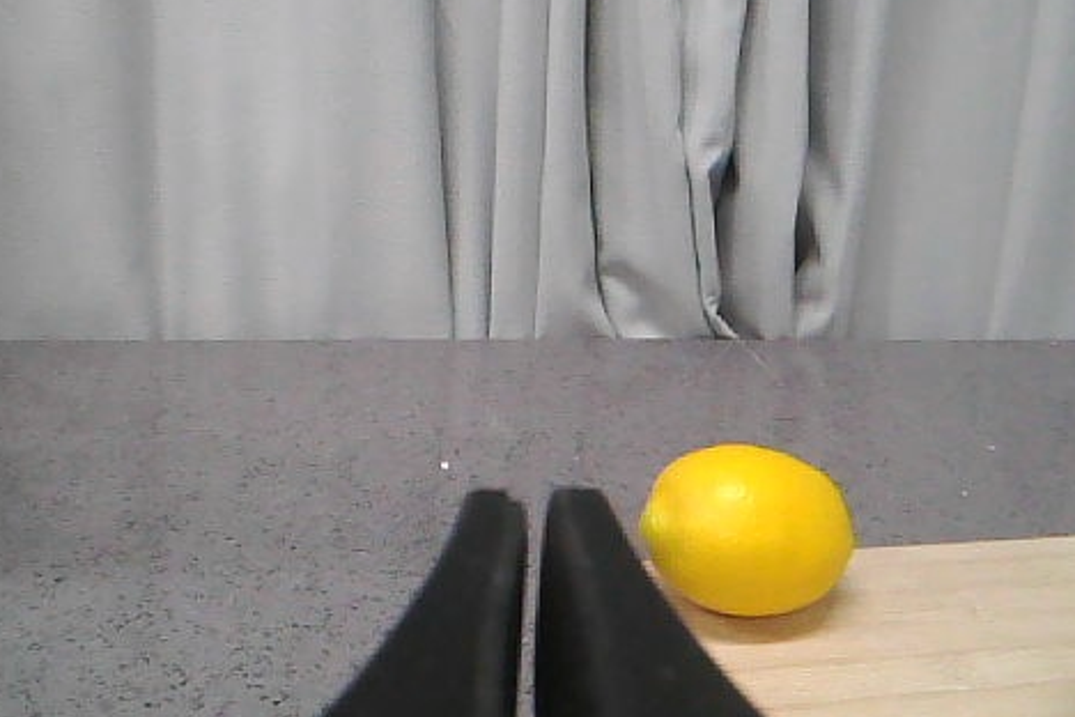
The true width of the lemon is 77 mm.
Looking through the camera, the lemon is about 412 mm away.
